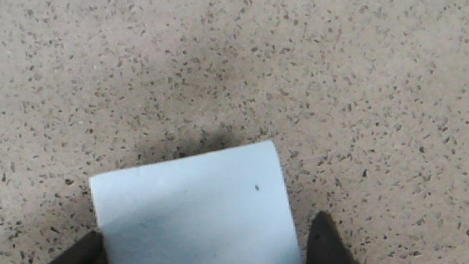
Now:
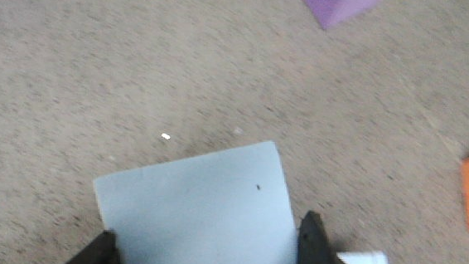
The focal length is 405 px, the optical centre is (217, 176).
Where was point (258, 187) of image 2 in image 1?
moved
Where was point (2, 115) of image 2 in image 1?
hidden
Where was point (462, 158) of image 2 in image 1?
out of view
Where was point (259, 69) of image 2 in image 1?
out of view
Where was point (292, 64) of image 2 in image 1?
out of view
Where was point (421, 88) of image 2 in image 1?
out of view
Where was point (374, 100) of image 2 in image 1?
out of view
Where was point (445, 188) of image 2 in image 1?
out of view
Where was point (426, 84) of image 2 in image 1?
out of view
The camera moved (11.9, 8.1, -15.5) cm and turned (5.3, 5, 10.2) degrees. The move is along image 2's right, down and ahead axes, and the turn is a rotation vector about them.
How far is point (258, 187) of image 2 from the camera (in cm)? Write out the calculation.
Match in image 1: it moved, so can't triangulate
Depth by eye ≈ 12.4 cm
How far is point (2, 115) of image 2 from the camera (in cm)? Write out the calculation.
Match in image 1: hidden, so can't triangulate
Depth by eye ≈ 33.3 cm
